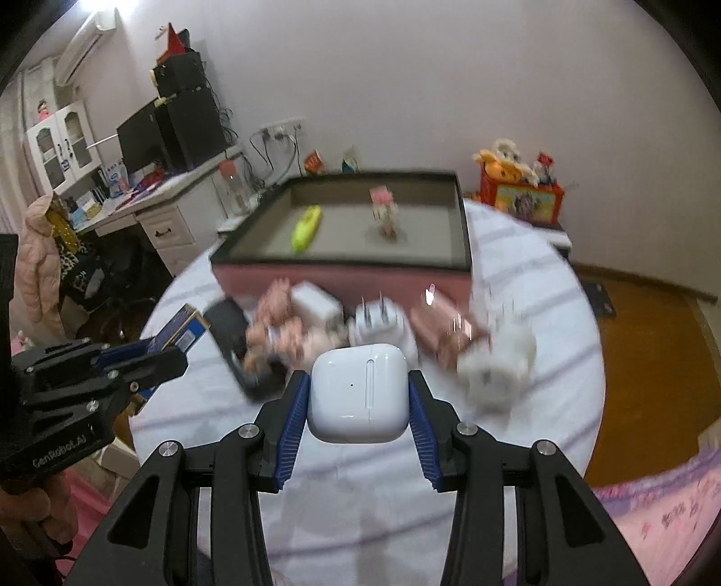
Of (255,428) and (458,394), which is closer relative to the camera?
(255,428)

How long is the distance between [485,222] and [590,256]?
1.372 m

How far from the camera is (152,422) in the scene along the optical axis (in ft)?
0.668

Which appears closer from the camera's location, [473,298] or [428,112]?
[473,298]

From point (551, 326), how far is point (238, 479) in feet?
0.905

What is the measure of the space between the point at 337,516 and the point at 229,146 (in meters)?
1.468

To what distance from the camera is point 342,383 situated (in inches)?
4.18

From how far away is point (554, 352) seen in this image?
20.1cm

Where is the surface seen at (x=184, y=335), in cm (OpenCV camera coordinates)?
(-10.7, 1.6, 14.9)

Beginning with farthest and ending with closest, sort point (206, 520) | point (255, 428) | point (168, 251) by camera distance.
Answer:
point (168, 251), point (206, 520), point (255, 428)

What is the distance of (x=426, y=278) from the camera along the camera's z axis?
9.05 inches

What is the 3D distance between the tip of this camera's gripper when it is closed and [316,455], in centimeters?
8.9

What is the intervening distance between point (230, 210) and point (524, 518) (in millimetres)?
1347

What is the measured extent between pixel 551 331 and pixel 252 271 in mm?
307

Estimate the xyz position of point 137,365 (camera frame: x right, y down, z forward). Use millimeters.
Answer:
(-113, 29, 110)

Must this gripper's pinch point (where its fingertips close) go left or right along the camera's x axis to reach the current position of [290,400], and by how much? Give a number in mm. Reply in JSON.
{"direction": "left", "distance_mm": 24}

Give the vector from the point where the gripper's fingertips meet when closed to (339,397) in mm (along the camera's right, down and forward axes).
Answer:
(-7, -3, -27)

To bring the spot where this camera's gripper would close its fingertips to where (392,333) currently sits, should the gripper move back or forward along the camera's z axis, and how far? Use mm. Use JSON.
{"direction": "forward", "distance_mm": 67}

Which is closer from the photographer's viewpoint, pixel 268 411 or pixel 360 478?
pixel 268 411

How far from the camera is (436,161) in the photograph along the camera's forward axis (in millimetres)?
1048

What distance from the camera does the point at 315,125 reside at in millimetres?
1037

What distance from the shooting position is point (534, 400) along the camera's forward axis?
178mm

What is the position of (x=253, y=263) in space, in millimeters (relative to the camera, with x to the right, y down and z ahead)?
(-105, -47, 268)

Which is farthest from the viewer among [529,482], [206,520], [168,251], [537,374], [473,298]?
[168,251]

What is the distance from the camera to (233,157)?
3.661ft

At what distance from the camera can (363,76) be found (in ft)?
2.731

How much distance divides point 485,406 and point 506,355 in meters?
0.047
